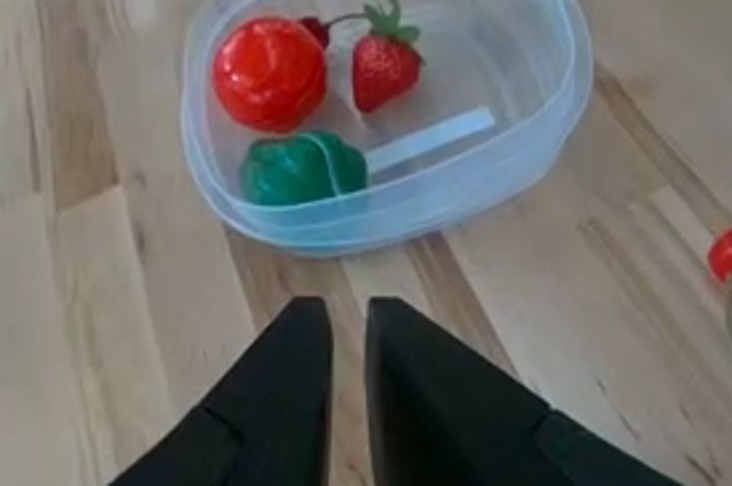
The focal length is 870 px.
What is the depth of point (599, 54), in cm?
38.5
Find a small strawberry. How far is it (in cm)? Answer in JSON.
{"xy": [386, 54], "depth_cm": 39.5}
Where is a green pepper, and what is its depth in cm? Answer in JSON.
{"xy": [303, 169], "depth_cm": 35.6}
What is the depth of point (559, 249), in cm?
33.5
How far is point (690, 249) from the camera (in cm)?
31.7
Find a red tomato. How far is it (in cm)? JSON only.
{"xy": [271, 62], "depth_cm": 39.6}
